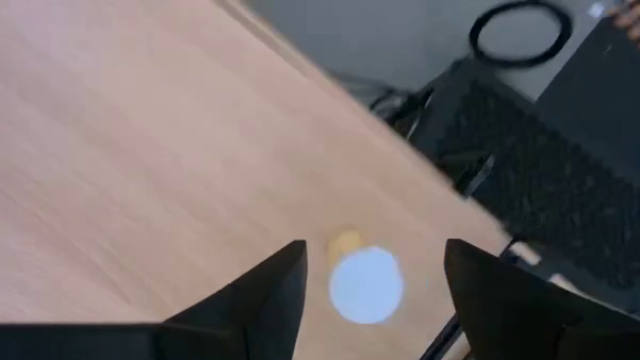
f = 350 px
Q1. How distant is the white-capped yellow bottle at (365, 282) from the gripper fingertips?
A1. That's about 19 millimetres.

